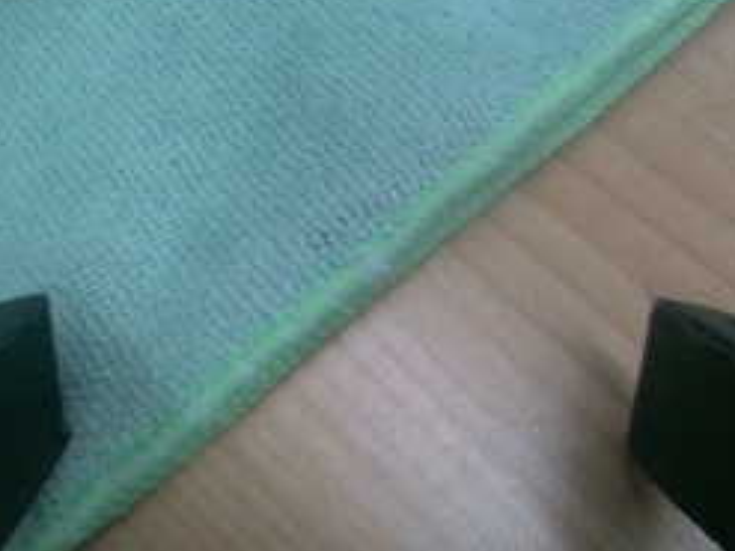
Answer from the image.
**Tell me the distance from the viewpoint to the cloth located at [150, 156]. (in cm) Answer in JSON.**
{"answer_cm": 11.4}

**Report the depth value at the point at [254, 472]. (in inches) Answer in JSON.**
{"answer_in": 3.8}

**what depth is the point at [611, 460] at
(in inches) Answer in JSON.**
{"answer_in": 4.0}

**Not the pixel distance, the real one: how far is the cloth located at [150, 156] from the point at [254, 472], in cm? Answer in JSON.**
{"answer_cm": 5.9}

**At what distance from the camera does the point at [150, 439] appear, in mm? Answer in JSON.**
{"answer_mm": 94}

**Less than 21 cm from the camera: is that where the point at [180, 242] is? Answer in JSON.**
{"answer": true}

